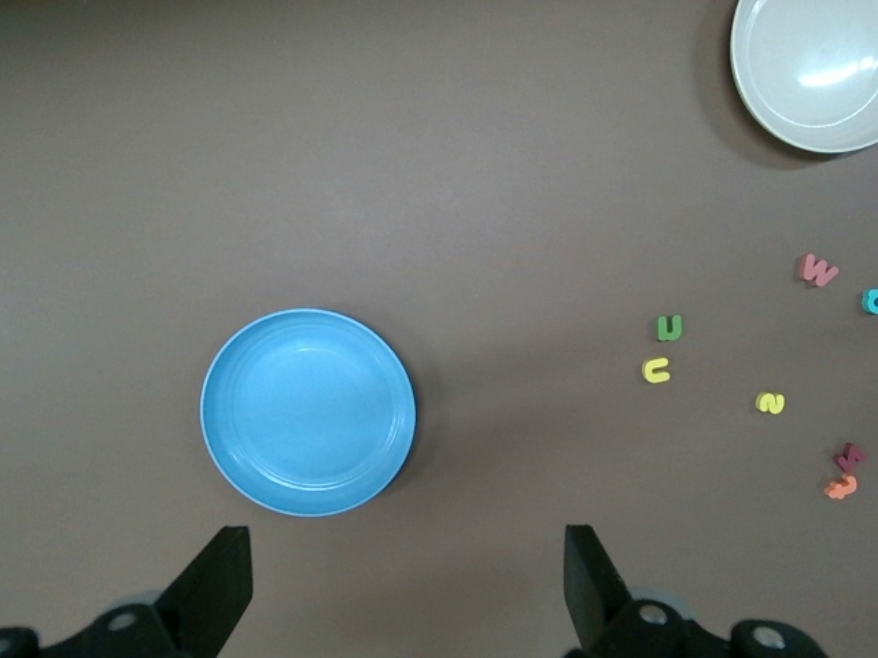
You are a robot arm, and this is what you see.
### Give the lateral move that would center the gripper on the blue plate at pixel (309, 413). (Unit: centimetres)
left: 11.9 centimetres

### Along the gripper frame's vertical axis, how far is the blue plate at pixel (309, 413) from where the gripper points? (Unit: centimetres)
down: 4.3 centimetres

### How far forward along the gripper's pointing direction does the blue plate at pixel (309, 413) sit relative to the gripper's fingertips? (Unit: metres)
0.343 metres

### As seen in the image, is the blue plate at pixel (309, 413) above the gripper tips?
yes

